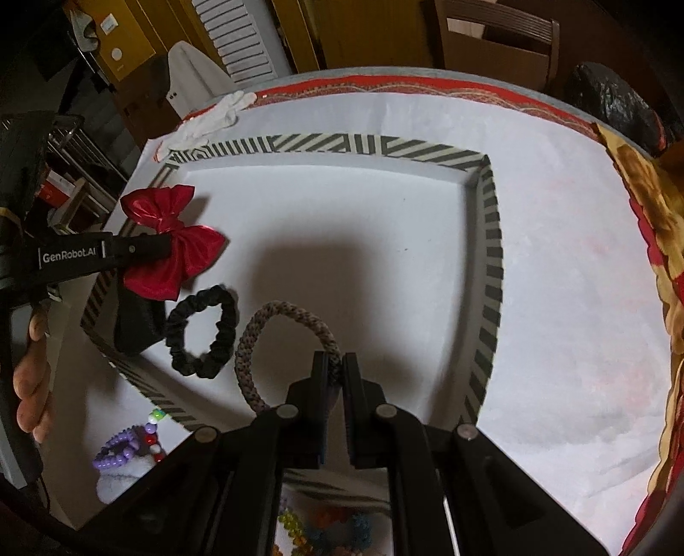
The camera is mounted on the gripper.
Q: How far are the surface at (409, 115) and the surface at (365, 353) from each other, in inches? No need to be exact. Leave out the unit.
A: 10
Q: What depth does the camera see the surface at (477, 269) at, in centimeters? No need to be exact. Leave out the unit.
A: 14
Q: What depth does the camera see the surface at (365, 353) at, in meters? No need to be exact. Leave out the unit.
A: 0.15
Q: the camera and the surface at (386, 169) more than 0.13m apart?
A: Yes.
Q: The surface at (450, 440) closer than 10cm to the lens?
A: Yes.
